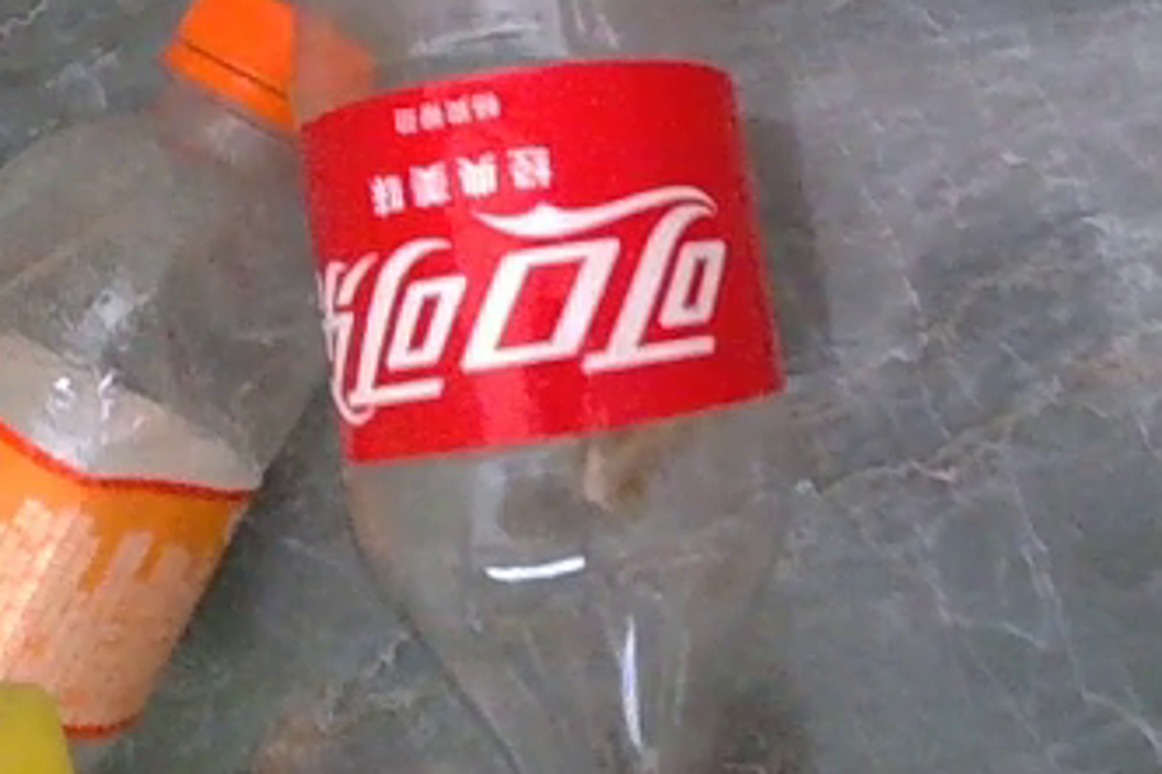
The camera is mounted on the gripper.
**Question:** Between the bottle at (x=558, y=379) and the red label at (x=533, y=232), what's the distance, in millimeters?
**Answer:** 18 millimeters

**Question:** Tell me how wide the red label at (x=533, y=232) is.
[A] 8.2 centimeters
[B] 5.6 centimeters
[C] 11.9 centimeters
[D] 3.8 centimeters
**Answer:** [B]

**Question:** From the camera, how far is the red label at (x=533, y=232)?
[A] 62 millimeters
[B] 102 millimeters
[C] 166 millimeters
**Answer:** [C]

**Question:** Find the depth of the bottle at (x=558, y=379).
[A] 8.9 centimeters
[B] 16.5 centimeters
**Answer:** [B]

